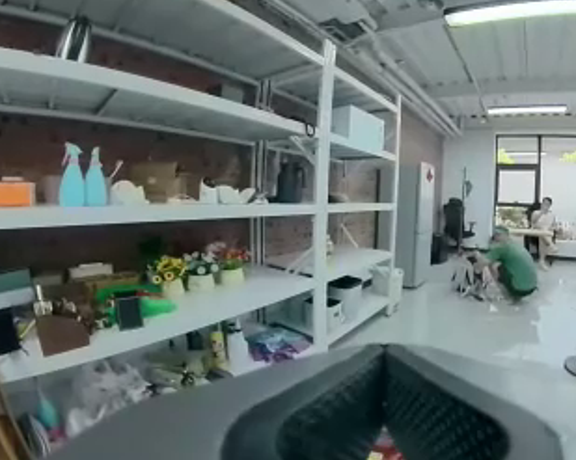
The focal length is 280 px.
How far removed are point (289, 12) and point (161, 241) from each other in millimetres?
1783

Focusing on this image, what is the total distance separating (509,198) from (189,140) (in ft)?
18.519

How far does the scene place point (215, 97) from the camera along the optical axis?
103.0cm

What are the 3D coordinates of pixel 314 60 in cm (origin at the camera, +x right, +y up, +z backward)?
(8.9, 88.9, -135.8)

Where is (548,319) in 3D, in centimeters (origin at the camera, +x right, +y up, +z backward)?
(223.2, -87.0, -171.5)

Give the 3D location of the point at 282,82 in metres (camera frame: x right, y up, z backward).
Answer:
(-0.084, 0.997, -1.838)

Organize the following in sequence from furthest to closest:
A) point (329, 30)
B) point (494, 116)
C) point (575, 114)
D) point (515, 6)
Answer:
point (494, 116)
point (575, 114)
point (329, 30)
point (515, 6)

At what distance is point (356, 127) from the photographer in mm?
1782

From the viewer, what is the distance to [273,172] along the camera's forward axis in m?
2.027

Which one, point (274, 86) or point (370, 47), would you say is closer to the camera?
point (274, 86)

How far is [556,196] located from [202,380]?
6205 mm

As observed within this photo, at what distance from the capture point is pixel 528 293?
2097 mm

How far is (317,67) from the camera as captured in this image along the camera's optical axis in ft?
4.994

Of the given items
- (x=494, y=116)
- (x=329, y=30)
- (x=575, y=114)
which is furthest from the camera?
(x=494, y=116)

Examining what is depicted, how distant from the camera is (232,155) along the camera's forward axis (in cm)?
186.0

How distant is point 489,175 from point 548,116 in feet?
6.096

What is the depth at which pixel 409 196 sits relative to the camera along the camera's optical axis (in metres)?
2.892

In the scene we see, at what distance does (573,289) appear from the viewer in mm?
2218

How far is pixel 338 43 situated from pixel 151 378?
272.1 cm

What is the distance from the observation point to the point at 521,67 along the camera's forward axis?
2378 mm

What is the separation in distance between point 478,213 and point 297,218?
4416mm

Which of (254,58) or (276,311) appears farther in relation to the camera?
(276,311)

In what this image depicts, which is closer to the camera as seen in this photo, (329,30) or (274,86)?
(274,86)
